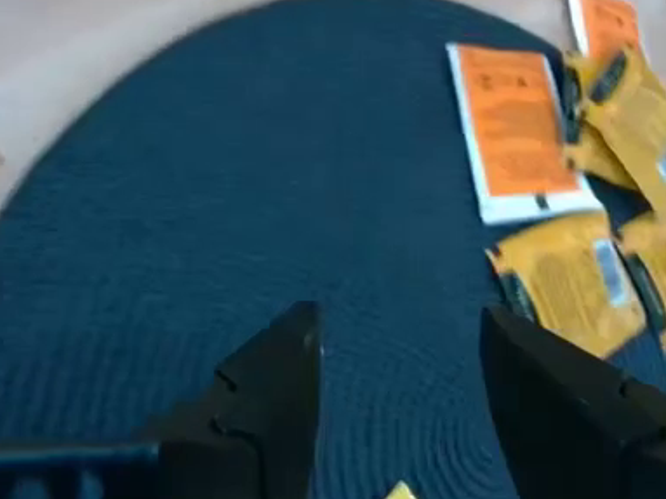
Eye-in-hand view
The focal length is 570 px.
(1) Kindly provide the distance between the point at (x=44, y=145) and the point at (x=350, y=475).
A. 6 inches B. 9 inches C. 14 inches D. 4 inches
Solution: A. 6 inches
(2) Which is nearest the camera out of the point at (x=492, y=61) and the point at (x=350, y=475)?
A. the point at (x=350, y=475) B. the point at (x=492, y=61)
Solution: A. the point at (x=350, y=475)
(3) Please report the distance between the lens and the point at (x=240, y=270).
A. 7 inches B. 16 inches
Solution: A. 7 inches
